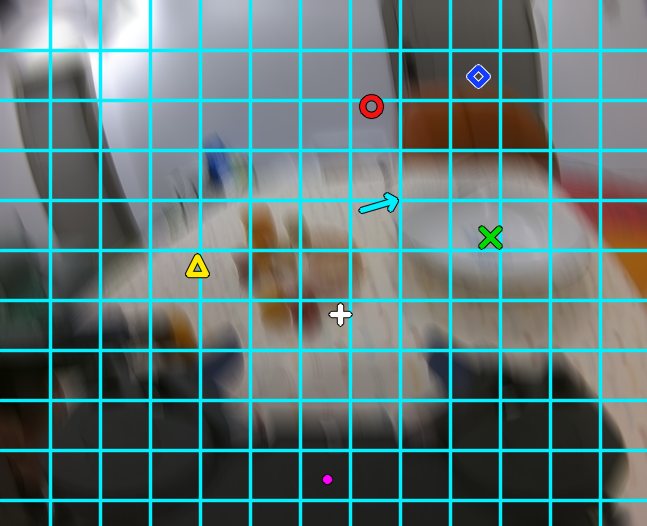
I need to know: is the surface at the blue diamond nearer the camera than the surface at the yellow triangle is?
No.
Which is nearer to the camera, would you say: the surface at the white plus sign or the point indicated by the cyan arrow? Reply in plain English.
I'd say the surface at the white plus sign.
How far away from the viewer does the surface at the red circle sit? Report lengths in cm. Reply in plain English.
Roughly 159.3 cm from the viewpoint.
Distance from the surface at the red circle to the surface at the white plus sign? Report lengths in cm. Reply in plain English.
That's roughly 167.7 cm.
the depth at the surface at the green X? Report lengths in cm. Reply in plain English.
It's roughly 30.8 cm from the lens.
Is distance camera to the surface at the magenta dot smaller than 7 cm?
Yes.
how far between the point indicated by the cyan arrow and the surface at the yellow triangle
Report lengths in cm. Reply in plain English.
Looks like 30.3 cm.
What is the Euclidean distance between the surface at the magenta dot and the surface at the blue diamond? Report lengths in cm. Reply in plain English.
approx 187.2 cm
